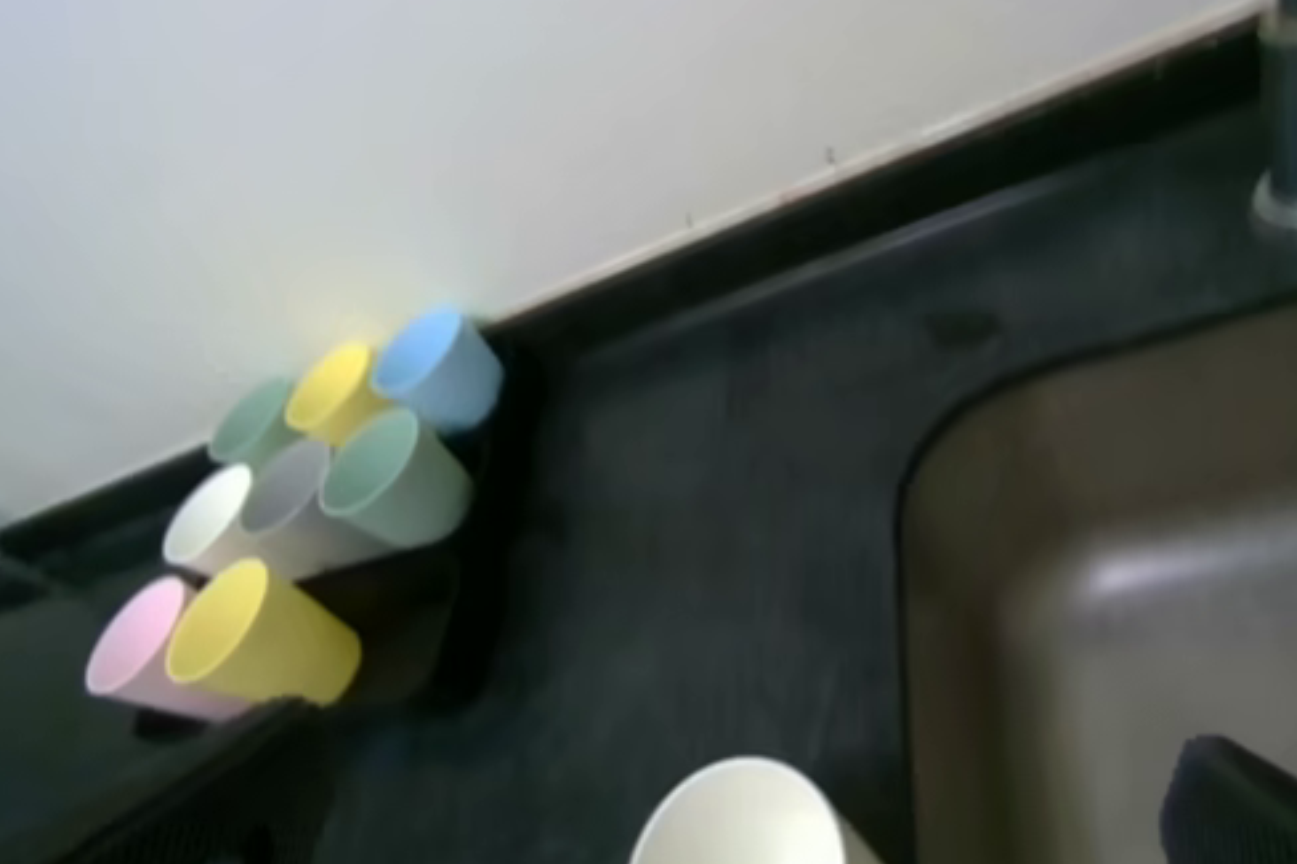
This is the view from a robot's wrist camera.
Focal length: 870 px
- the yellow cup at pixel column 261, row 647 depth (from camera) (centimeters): 49.1
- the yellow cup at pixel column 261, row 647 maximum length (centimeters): 10.4
